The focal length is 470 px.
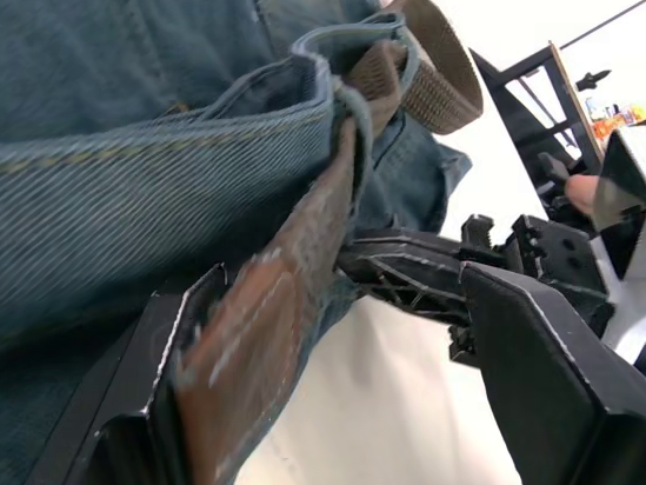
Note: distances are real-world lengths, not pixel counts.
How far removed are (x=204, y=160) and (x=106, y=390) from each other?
0.050 metres

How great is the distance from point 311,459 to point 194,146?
121 mm

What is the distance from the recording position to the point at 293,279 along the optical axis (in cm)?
8.4

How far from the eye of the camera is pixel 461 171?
1.101ft

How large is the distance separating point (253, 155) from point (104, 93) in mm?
68

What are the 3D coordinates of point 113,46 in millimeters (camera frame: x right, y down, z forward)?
(-68, -64, 149)

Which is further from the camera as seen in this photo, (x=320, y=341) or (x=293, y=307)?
(x=320, y=341)

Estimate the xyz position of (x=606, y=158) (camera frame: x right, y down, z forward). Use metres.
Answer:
(0.105, -0.031, 0.175)

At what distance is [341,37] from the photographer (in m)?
0.201

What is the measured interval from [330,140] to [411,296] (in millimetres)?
90

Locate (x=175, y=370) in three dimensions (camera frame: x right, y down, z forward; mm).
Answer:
(-20, 17, 63)

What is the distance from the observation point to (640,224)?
155 millimetres

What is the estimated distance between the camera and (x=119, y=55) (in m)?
0.150

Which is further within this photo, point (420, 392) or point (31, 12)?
point (420, 392)

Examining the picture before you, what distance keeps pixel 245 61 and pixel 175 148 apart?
0.123 metres

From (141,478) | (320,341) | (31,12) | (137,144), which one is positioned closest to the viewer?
(141,478)

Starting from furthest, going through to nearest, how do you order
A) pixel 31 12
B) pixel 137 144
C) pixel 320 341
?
pixel 320 341
pixel 31 12
pixel 137 144

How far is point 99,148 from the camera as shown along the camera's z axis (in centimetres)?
7.8

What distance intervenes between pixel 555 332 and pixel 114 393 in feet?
0.205

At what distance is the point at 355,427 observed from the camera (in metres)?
0.185

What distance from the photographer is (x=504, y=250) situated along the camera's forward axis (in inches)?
8.05

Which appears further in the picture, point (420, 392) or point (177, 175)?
point (420, 392)

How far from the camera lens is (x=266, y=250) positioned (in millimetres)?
83
